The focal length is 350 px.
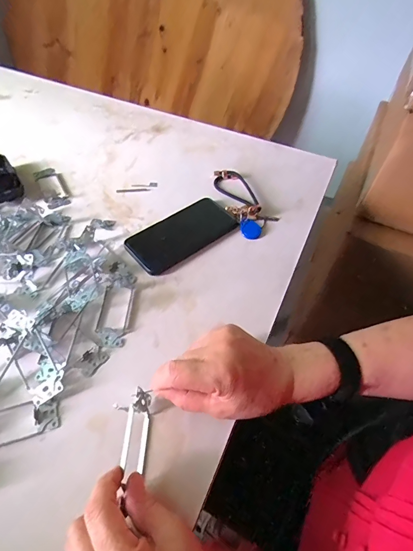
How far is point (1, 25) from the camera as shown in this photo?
1.25 m

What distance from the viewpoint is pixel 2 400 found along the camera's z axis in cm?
36.8

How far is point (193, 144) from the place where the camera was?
2.207 ft

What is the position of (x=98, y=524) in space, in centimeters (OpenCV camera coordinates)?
(-7.8, 18.1, 25.1)

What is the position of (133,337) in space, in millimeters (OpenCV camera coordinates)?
(-88, 75, 421)

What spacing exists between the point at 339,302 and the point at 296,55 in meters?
0.91

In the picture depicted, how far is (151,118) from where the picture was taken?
721 mm

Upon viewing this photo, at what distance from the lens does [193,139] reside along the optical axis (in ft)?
2.23

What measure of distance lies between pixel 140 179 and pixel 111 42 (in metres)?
0.94

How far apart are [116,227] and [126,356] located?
213 mm

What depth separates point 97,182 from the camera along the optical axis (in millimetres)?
594

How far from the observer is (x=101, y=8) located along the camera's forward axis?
1165mm

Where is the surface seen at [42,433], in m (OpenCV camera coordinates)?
(-0.166, 0.161, 0.352)

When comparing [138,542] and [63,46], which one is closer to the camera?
[138,542]

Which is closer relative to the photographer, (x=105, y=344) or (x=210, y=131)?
(x=105, y=344)

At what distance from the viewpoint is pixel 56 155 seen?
2.055ft

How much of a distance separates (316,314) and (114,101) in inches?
26.52

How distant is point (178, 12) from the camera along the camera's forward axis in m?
1.15

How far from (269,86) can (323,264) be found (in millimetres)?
847

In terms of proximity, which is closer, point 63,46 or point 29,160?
point 29,160

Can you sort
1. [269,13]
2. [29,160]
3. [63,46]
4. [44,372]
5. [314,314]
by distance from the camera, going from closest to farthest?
[44,372], [29,160], [314,314], [269,13], [63,46]

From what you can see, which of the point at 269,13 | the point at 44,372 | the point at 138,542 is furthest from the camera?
the point at 269,13

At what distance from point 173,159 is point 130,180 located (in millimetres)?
95
